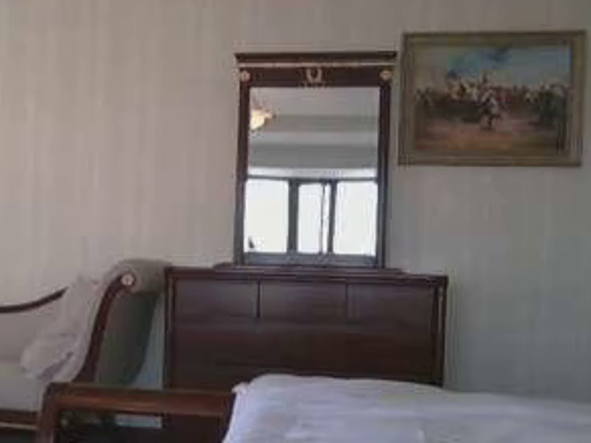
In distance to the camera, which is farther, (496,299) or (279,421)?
(496,299)

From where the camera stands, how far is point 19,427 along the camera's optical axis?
306.6 cm

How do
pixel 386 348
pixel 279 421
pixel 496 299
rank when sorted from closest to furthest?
pixel 279 421
pixel 386 348
pixel 496 299

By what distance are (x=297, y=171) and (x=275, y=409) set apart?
236.8 centimetres

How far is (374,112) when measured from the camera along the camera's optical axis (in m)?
3.72

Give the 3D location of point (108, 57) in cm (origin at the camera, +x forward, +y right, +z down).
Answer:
(385.7, -90.5, -78.7)

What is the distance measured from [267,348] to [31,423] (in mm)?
985

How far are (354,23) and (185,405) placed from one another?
8.123ft

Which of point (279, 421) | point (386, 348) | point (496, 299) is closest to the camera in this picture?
point (279, 421)

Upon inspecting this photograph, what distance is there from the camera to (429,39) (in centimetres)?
376.0

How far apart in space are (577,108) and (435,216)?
0.77 meters

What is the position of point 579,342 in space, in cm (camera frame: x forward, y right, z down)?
(363.4, 124.9, 53.9)

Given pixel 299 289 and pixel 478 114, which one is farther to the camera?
pixel 478 114

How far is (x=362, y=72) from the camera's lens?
3.73 meters

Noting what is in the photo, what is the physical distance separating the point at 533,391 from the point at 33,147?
2.60 m

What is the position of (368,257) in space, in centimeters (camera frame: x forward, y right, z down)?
(367.4, 32.4, 16.5)

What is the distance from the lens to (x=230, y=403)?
1.76 meters

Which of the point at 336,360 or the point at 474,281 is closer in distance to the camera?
the point at 336,360

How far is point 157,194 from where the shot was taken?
3.80 metres

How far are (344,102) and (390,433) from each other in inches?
104.77

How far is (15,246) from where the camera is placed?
382.3 cm

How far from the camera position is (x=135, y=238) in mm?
3789

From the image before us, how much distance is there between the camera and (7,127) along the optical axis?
3865 millimetres
